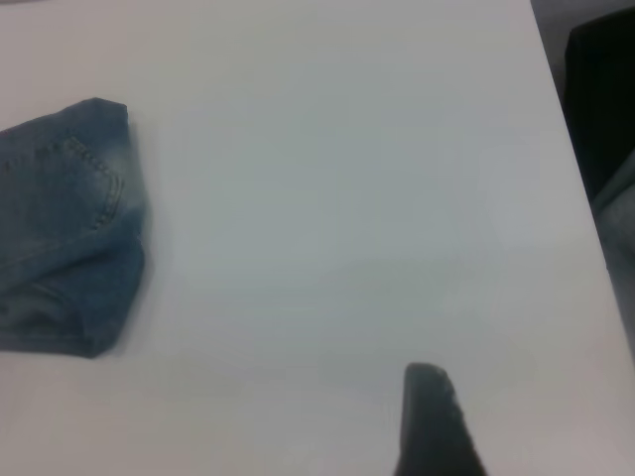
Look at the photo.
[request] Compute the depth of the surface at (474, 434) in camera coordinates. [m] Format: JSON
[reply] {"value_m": 0.37}
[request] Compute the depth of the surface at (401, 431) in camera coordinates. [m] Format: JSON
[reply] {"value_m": 0.38}
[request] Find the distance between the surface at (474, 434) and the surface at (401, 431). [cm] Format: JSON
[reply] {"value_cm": 4}
